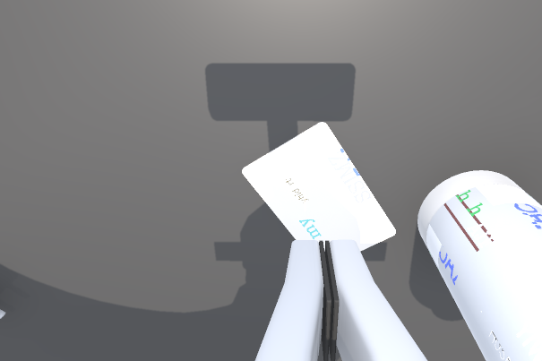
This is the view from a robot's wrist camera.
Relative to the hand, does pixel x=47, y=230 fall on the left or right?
Left.
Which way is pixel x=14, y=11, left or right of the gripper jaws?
Left.
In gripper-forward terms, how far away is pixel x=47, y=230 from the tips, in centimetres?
9 cm.
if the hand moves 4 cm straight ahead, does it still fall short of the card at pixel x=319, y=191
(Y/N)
Y.
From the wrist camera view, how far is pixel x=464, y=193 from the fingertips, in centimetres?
10 cm.
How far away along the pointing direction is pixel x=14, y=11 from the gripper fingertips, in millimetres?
84 mm.
